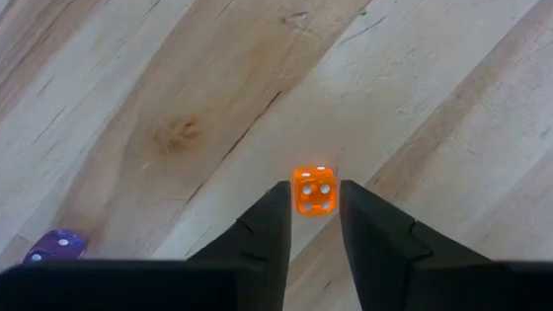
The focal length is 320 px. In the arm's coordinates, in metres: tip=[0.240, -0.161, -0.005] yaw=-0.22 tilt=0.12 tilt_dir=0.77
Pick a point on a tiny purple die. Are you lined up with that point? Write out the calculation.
Tiny purple die: pixel (60, 245)
Where the gripper would land: (314, 183)
Error right in the image ≈ -0.096 m
Error up in the image ≈ -0.024 m
Image right, in the arm's axes = (cos(yaw), sin(yaw)) = (cos(-0.22), sin(-0.22)) = (0.976, -0.218)
Image up, in the arm's axes = (-sin(yaw), cos(yaw)) = (0.218, 0.976)
Move = error right × image right + error up × image up = -0.096 × (0.976, -0.218) + (-0.024) × (0.218, 0.976) = (-0.099, -0.002) m
Target = tip + move = (0.240, -0.161) + (-0.099, -0.002) = (0.141, -0.163) m
Length of the move = √((-0.099)² + (-0.002)²) = 0.099 m
Lined up (within 0.02 m)? 0.099 ≥ 0.02, so no
